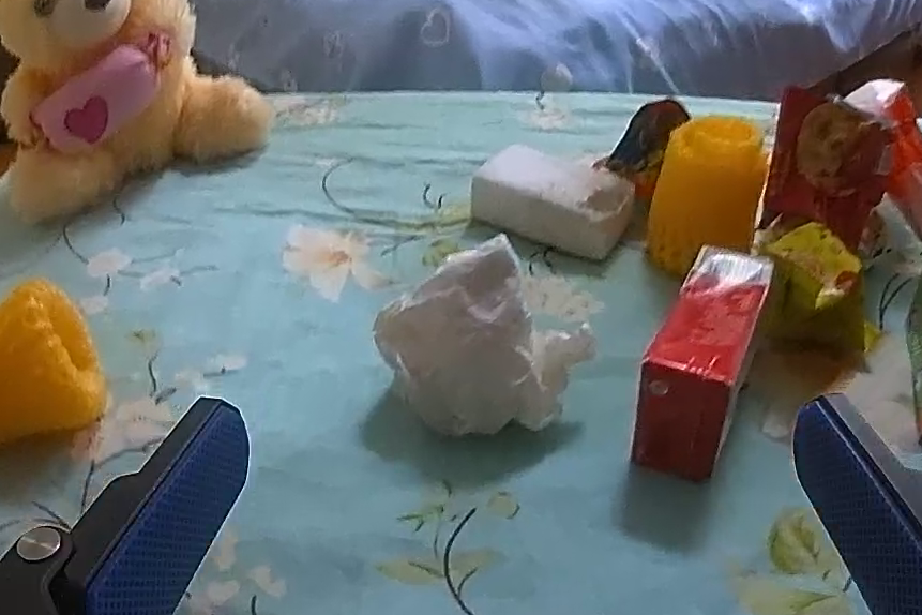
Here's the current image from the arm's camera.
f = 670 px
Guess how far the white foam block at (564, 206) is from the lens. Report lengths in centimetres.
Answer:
Looks like 35.3 cm.
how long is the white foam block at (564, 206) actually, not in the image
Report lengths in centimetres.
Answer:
Around 9.1 cm long.
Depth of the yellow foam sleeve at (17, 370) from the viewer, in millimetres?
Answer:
About 201 mm from the camera.
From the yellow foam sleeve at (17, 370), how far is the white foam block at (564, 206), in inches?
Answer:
My estimate is 10.8 in.
